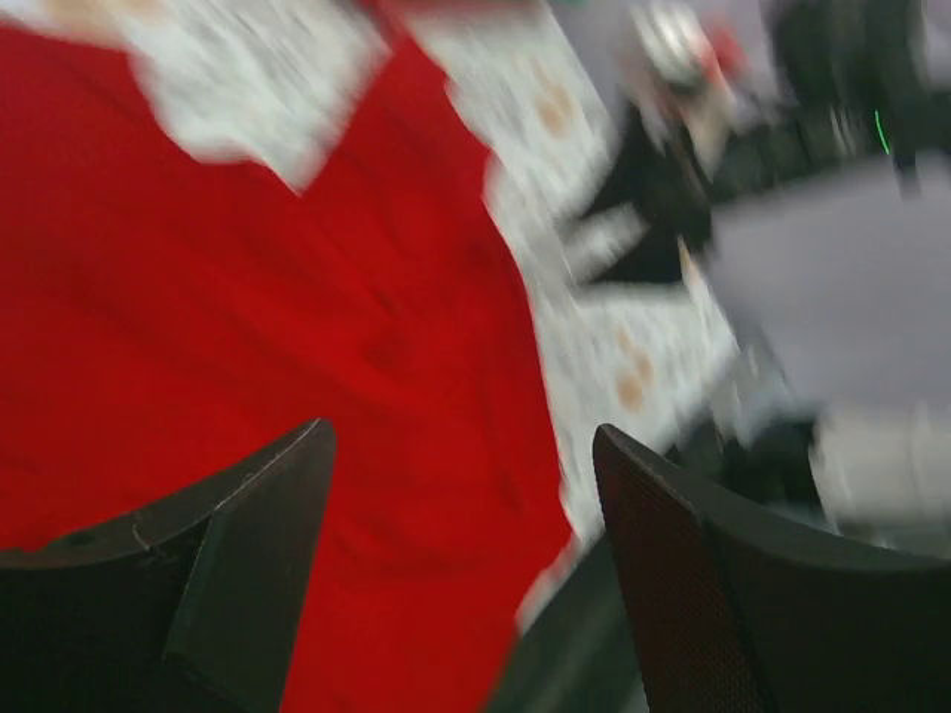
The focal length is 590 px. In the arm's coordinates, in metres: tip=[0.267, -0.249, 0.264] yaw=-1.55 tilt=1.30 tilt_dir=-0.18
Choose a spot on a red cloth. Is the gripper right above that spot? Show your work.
Red cloth: pixel (193, 311)
Spot straight below the gripper: (218, 510)
Error right in the image: about -0.032 m
Error up in the image: about 0.116 m
Image right, in the arm's axes = (cos(yaw), sin(yaw)) = (cos(-1.55), sin(-1.55)) = (0.021, -1.000)
Image up, in the arm's axes = (-sin(yaw), cos(yaw)) = (1.000, 0.021)
Move = error right * image right + error up * image up = -0.032 * (0.021, -1.000) + 0.116 * (1.000, 0.021) = (0.115, 0.034) m
Goal = tip + move = (0.267, -0.249) + (0.115, 0.034) = (0.382, -0.215) m
Length of the move = sqrt(0.115^2 + 0.034^2) = 0.120 m
Lined up (within 0.02 m)? 0.120 >= 0.02, so no
